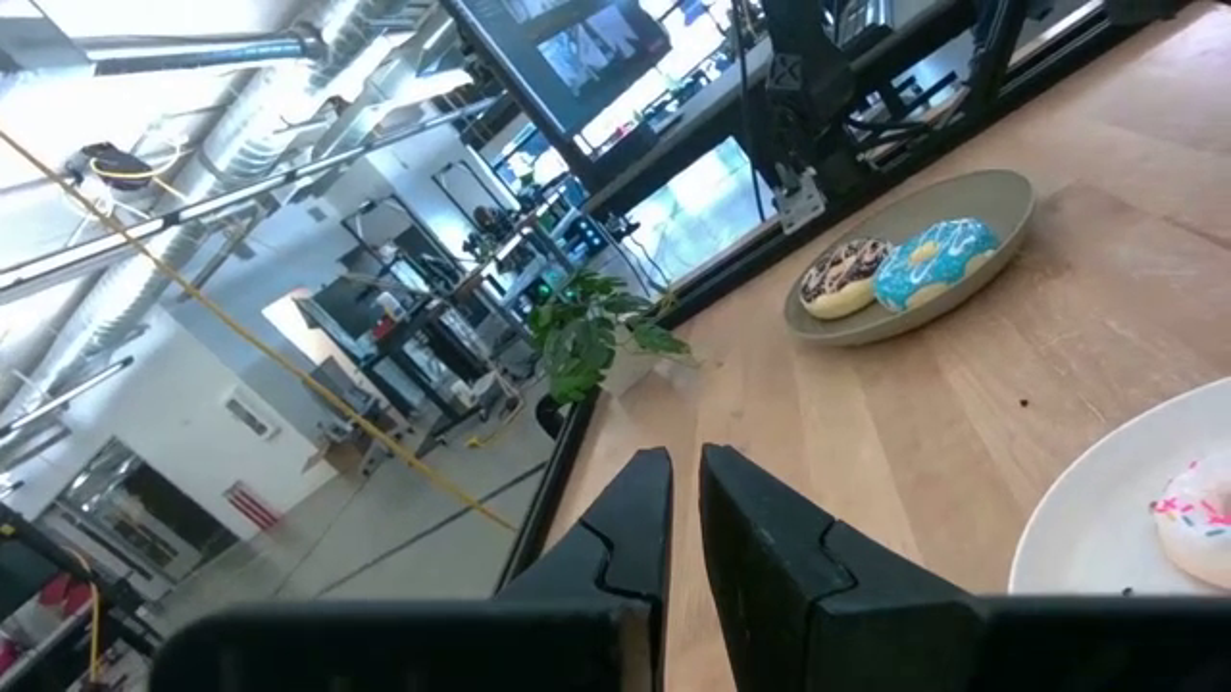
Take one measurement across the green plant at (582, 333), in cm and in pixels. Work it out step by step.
Actual span ≈ 13.0 cm
Opposite edges: (539, 353), (652, 304)
Apparent span = √((652 - 539)² + (353 - 304)²) = 123 px
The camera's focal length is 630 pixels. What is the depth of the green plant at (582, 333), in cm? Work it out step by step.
Distance = focal length × actual span / apparent span = 630 × 13.0 / 123 = 66.6 cm
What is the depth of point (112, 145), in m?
3.164
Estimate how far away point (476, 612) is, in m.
0.035
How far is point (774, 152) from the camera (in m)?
0.657
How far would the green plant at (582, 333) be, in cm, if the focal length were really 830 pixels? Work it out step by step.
Distance = focal length × actual span / apparent span = 830 × 13.0 / 123 = 87.7 cm
